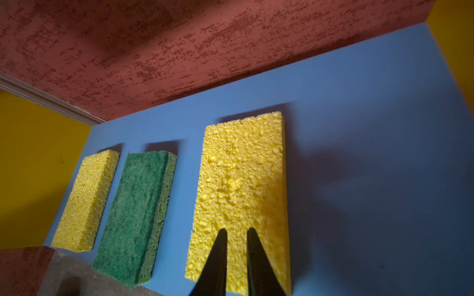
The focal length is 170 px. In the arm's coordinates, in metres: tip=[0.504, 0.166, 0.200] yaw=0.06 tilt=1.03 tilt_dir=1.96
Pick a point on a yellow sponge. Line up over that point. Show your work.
Yellow sponge: pixel (241, 200)
Where the gripper would land: (256, 237)
Offset right in the picture ≈ -0.004 m
Offset up in the picture ≈ 0.023 m
Picture right, in the arm's axes = (cos(yaw), sin(yaw)) = (cos(0.06), sin(0.06)) = (0.998, 0.060)
Picture up, in the arm's axes = (-sin(yaw), cos(yaw)) = (-0.060, 0.998)
Move = offset right · picture right + offset up · picture up = -0.004 · (0.998, 0.060) + 0.023 · (-0.060, 0.998) = (-0.005, 0.023) m
Goal = tip + move = (0.504, 0.166) + (-0.005, 0.023) = (0.499, 0.189) m
Distance to move = √((-0.005)² + 0.023²) = 0.024 m
Lined up already (within 0.02 m)? 0.024 ≥ 0.02, so no
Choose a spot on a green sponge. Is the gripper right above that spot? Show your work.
Green sponge: pixel (134, 225)
Where the gripper would land: (256, 237)
Offset right in the picture ≈ -0.118 m
Offset up in the picture ≈ 0.010 m
Picture right, in the arm's axes = (cos(yaw), sin(yaw)) = (cos(0.06), sin(0.06)) = (0.998, 0.060)
Picture up, in the arm's axes = (-sin(yaw), cos(yaw)) = (-0.060, 0.998)
Move = offset right · picture right + offset up · picture up = -0.118 · (0.998, 0.060) + 0.010 · (-0.060, 0.998) = (-0.118, 0.003) m
Goal = tip + move = (0.504, 0.166) + (-0.118, 0.003) = (0.386, 0.169) m
Distance to move = √((-0.118)² + 0.003²) = 0.118 m
Lined up (within 0.02 m)? 0.118 ≥ 0.02, so no
